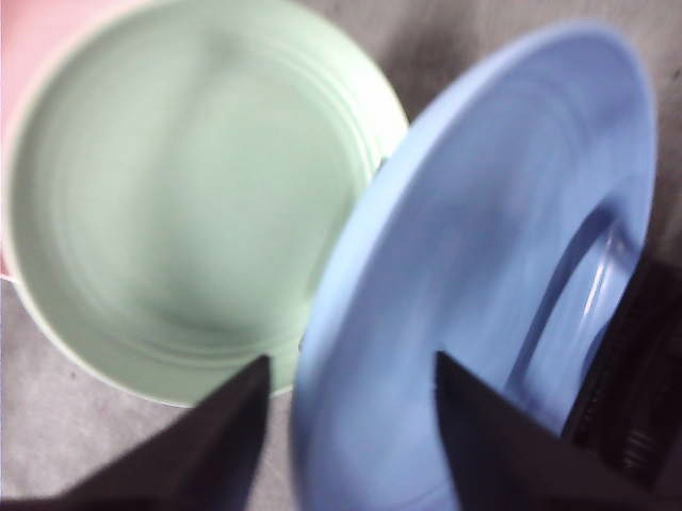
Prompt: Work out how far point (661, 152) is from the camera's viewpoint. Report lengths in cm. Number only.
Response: 25.5

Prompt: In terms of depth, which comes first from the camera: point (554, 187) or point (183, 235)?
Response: point (554, 187)

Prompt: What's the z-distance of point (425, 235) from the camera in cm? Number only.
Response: 13.4

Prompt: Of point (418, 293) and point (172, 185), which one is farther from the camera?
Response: point (172, 185)

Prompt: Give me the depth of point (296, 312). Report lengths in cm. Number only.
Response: 27.7

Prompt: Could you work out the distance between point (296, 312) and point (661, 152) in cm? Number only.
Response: 21.5

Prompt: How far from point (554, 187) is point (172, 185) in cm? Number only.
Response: 16.9

